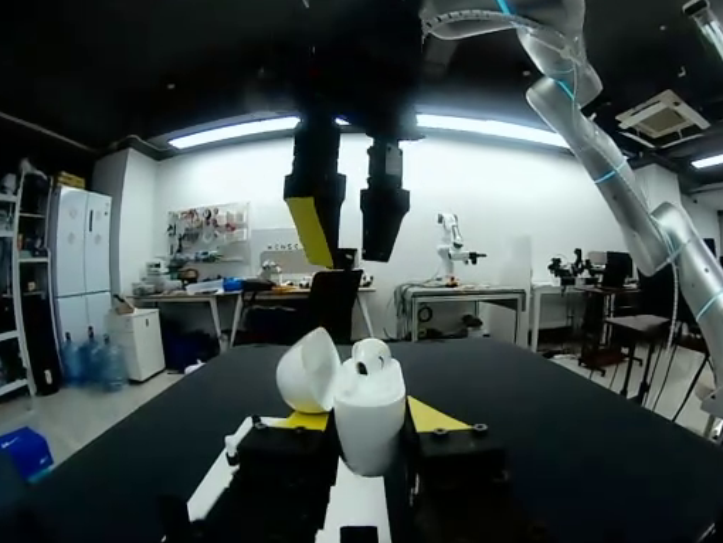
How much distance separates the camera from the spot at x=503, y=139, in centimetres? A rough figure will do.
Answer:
The camera is 317 cm from the spot at x=503, y=139.
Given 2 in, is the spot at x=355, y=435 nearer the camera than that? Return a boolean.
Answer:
false
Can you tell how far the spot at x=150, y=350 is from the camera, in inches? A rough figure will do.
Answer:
About 86 in.
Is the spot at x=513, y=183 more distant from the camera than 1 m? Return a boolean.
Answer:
true
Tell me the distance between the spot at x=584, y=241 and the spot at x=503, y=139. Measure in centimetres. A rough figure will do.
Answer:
About 167 cm.
